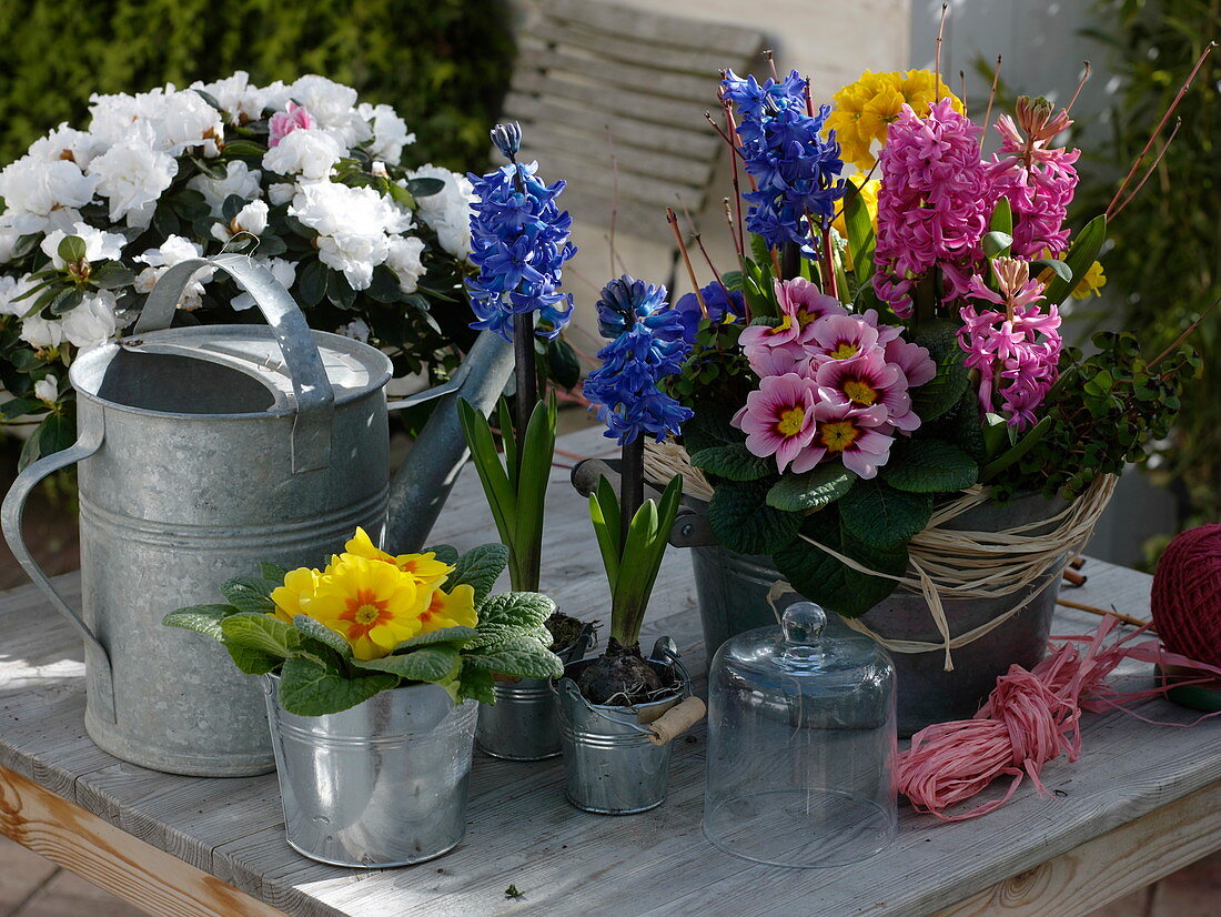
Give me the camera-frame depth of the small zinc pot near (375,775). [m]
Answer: Somewhere near 1.24m.
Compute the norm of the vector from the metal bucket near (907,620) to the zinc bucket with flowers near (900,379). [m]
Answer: approx 0.17m
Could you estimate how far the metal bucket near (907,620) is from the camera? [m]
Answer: The camera is 1.37m from the metal bucket near (907,620).
